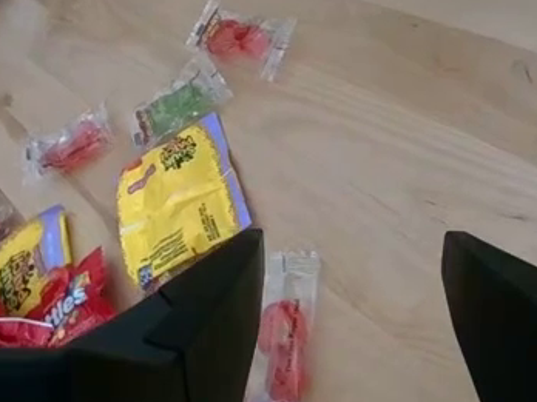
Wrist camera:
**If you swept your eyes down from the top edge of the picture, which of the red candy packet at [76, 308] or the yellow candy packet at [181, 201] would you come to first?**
the yellow candy packet

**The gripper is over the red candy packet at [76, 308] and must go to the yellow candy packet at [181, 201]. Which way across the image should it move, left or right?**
right

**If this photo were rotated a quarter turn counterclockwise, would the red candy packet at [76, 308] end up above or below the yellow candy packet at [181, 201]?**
below

